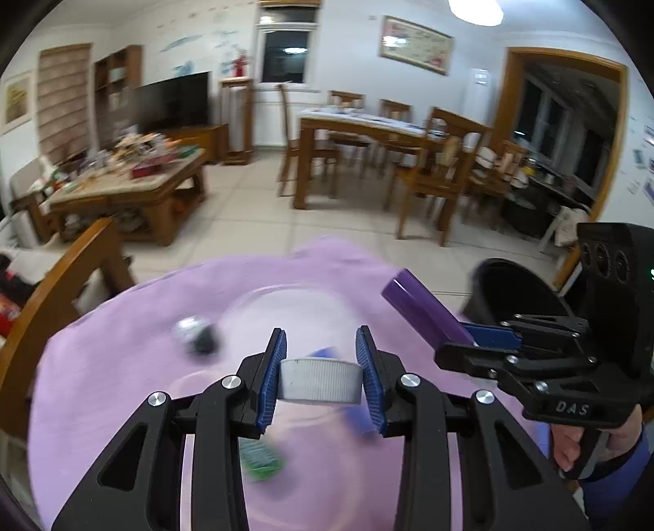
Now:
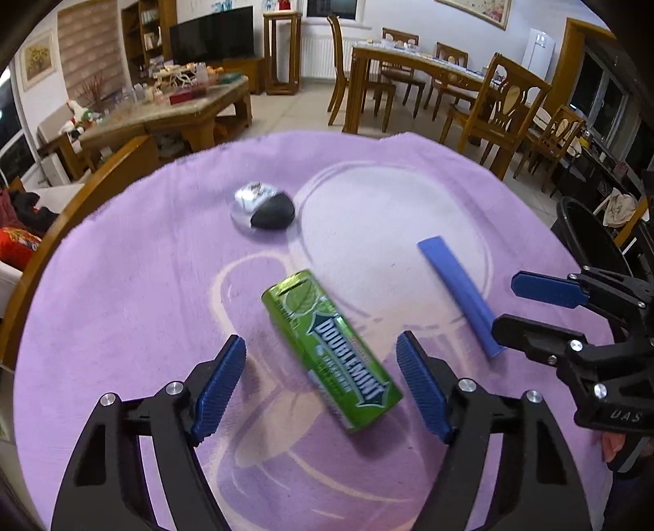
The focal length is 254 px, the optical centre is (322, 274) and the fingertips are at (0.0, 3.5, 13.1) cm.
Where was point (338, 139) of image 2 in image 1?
[259, 262]
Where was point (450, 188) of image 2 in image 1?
[346, 299]
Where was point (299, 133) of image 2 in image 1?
[227, 260]
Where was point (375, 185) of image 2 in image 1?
[285, 306]
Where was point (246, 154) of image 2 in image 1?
[186, 285]
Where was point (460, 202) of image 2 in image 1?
[352, 311]
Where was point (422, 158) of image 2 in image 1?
[328, 270]
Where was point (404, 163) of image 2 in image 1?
[310, 282]
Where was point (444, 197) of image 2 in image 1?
[338, 310]
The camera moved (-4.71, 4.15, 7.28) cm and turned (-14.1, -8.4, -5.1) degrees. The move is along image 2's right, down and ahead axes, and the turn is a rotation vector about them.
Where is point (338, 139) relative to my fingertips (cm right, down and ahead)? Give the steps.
Same point in image 1: (259, 262)
Lens distortion: too large to triangulate
Depth ≈ 22.8 cm
Right of the camera ≈ 1.6 cm
Down from the camera ≈ -13.5 cm
Offset = (right, down, depth) − fingertips = (1.6, -13.5, 22.8) − (0.0, 3.5, 13.1) = (1.6, -17.0, 9.7) cm
Between the fingers? no
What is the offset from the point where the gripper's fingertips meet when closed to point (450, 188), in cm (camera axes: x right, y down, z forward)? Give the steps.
Same point in image 1: (346, 299)
Lens distortion: too large to triangulate
Depth ≈ 20.2 cm
Right of the camera ≈ 11.8 cm
Down from the camera ≈ -7.8 cm
Offset = (right, down, depth) − fingertips = (11.8, -7.8, 20.2) − (0.0, 3.5, 13.1) = (11.8, -11.3, 7.1) cm
Between the fingers? no
